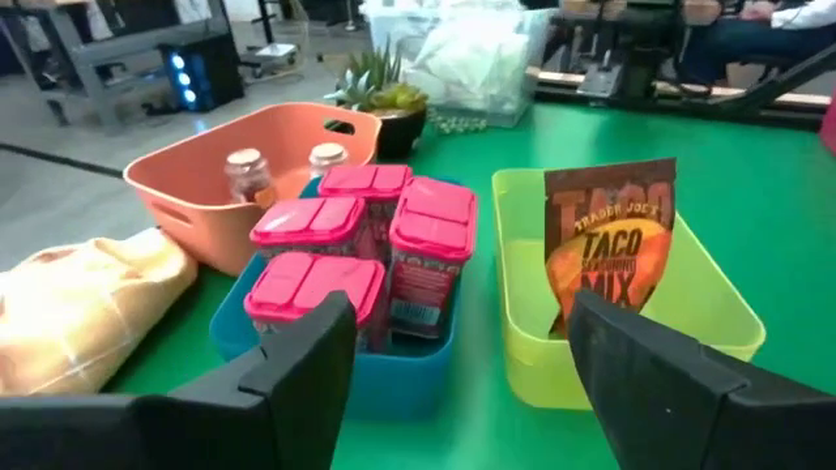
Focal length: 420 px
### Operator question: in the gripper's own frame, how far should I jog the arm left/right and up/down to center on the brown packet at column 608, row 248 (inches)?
3.9in to the right / 1.4in down.

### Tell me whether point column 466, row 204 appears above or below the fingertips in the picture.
Above.

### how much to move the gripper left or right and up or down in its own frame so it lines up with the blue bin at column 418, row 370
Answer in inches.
0.5in to the left / 3.2in down.

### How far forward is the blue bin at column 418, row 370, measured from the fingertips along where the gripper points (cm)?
8.2cm.

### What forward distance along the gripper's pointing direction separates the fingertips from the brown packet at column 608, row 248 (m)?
0.138m.

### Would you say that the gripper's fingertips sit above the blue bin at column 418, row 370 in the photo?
Yes.

